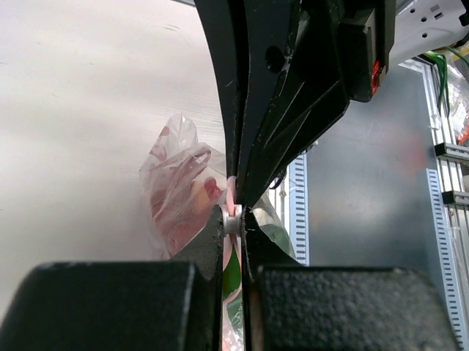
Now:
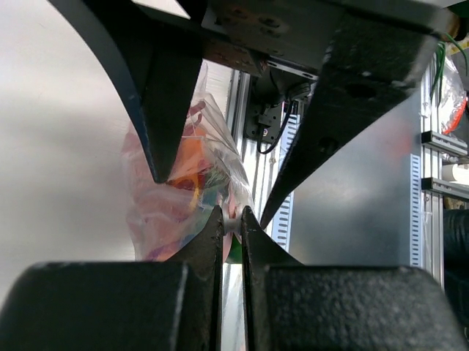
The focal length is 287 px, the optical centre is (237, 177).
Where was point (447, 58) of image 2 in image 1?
[450, 66]
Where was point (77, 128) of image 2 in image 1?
[90, 185]
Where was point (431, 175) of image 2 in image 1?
[452, 188]
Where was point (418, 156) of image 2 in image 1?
[435, 169]
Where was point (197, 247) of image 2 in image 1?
on the gripper
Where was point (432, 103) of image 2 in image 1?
[441, 114]
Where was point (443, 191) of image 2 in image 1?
[467, 203]
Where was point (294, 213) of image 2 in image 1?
[311, 245]
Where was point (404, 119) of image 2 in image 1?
[413, 134]
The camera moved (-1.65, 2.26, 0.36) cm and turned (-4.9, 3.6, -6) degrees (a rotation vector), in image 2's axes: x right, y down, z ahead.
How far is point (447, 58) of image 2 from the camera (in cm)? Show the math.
Same point in image 1: (450, 66)
Lens distortion: small
Corrected for the turn = (450, 66) rotated by (4.9, -3.6, 6) degrees = (441, 65)
Parallax in y = 65 - 58 = 7 px, too small to triangulate
Depth by eye ~ 93.5 cm
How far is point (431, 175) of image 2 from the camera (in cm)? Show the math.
Same point in image 1: (452, 188)
Lens distortion: small
Corrected for the turn = (452, 188) rotated by (4.9, -3.6, 6) degrees = (424, 184)
Parallax in y = 184 - 175 = 9 px, too small to triangulate
Depth by eye ~ 72.9 cm
